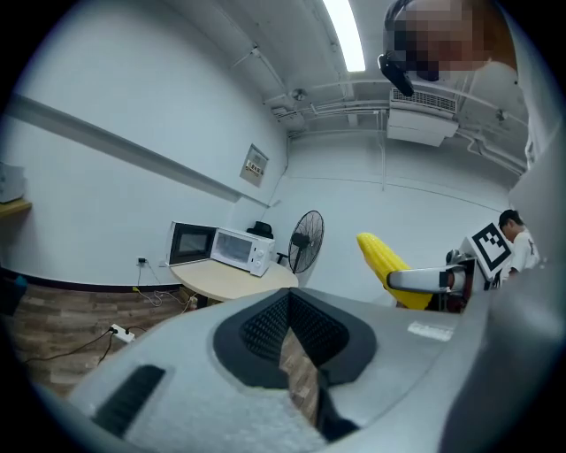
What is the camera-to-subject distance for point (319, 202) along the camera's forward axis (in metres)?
2.104

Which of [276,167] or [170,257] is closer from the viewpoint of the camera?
[170,257]

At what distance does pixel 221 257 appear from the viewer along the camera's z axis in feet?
3.054

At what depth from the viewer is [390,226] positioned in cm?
156.1

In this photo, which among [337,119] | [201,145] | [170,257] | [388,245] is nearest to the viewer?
[170,257]

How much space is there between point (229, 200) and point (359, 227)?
1.934 metres

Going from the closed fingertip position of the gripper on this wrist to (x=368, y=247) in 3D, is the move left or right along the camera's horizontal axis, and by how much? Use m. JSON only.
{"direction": "right", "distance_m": 0.128}

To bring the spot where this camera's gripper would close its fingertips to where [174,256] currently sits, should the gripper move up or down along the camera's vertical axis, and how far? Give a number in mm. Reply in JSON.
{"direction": "down", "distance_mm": 122}

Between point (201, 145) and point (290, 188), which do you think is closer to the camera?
point (201, 145)

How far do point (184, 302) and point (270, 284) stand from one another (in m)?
1.215

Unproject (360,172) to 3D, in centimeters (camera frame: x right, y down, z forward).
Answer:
(117.4, -82.9, 186.2)

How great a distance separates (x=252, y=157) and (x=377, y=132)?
83.84 inches

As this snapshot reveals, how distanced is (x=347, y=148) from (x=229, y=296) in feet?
8.462

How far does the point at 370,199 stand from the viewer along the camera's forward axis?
1.741 metres

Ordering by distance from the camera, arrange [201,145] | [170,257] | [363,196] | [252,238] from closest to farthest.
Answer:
1. [170,257]
2. [252,238]
3. [201,145]
4. [363,196]

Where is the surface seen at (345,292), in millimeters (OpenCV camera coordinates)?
(845, 960, 1681)

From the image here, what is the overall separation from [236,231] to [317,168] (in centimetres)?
185.7

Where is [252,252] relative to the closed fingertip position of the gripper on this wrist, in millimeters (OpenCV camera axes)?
(-241, 143, 803)

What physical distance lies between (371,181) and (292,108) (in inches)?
69.64

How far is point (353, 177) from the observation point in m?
1.904

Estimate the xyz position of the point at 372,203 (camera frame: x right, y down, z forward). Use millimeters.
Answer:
(1257, -301, 1718)

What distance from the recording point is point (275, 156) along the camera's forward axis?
2.287 m

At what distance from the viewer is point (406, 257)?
4.578 ft

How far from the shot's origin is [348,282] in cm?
168.9

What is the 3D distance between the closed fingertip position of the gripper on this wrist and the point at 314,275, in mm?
1992

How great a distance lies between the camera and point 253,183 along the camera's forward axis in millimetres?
2044

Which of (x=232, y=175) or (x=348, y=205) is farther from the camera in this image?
(x=348, y=205)
